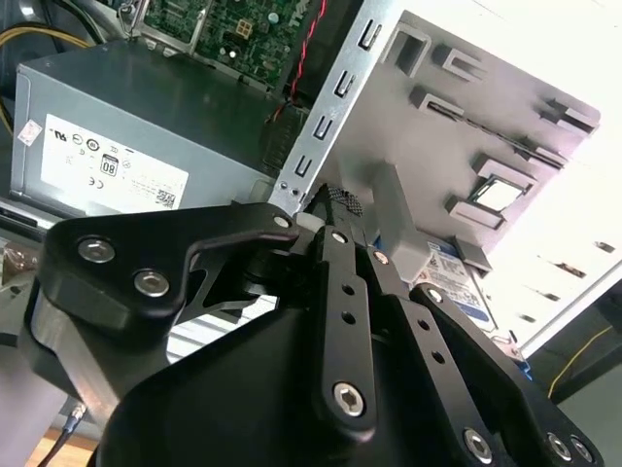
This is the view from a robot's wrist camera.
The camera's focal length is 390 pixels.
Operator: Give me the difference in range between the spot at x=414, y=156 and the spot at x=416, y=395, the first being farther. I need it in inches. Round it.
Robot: 11 inches
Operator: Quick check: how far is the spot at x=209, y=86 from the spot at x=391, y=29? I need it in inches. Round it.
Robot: 6 inches
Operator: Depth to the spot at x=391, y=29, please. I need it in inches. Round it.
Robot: 6 inches
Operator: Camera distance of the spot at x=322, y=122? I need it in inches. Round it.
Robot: 7 inches
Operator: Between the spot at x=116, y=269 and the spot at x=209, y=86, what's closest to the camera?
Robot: the spot at x=116, y=269
